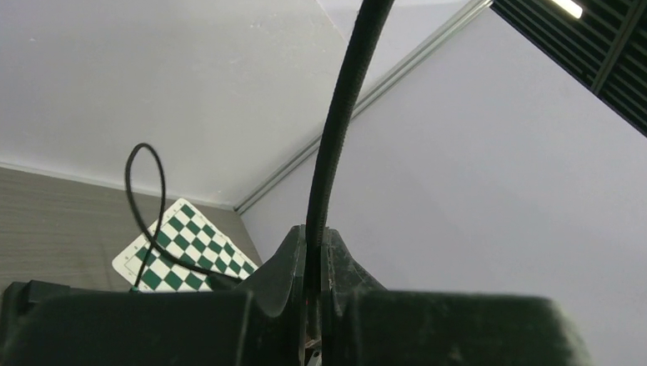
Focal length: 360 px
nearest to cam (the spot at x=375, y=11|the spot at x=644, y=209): The spot at x=375, y=11.
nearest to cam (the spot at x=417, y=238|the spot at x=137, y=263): The spot at x=137, y=263.
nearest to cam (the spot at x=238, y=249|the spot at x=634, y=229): The spot at x=634, y=229.
